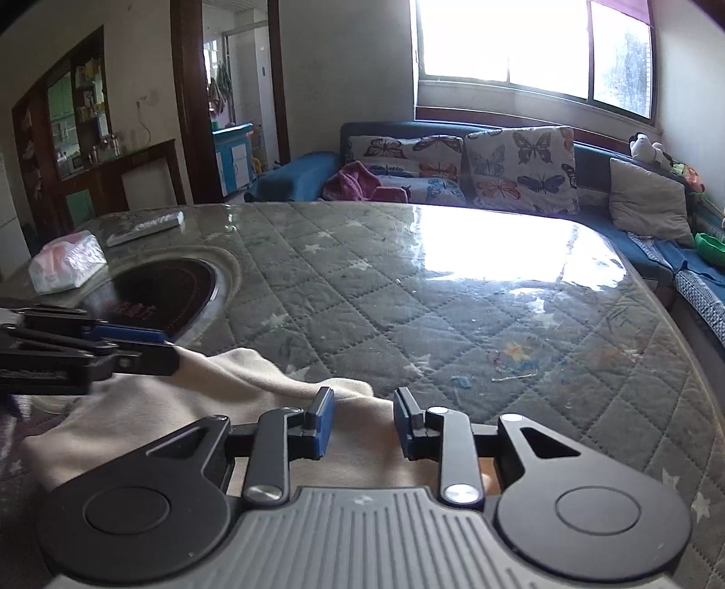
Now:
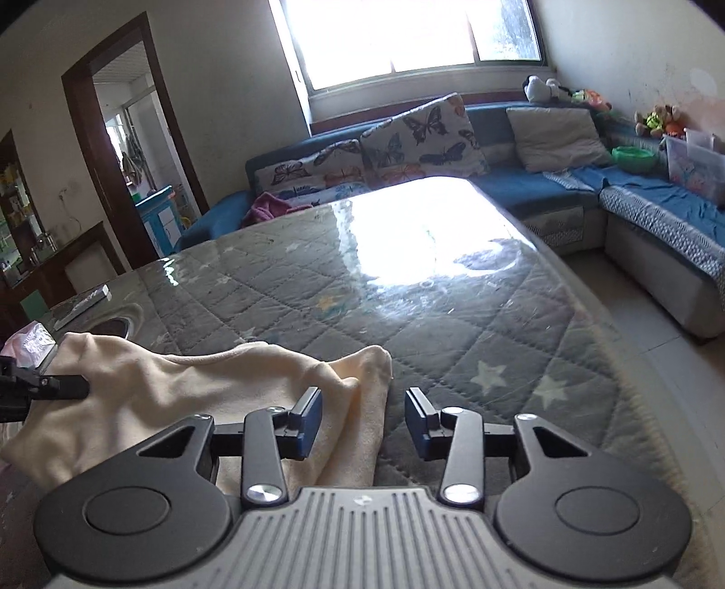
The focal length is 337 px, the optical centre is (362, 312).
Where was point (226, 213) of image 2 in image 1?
[312, 170]
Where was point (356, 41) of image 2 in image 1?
[479, 41]
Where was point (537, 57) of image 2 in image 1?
[647, 114]
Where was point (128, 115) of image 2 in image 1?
[226, 43]
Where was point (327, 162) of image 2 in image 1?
[426, 151]
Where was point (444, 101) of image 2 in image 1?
[556, 129]
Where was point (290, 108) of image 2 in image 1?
[401, 85]
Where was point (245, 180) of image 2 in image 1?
[337, 142]
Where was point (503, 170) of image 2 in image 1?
[592, 217]
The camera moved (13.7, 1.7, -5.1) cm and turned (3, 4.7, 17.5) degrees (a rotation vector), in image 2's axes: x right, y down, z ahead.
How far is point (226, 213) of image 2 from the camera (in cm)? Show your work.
Same point in image 1: (312, 170)
Lens distortion: too large to triangulate
Depth by eye ≈ 146.3 cm
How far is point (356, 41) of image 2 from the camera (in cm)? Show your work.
Same point in image 1: (479, 41)
Lens distortion: too large to triangulate
Depth by eye ≈ 201.1 cm
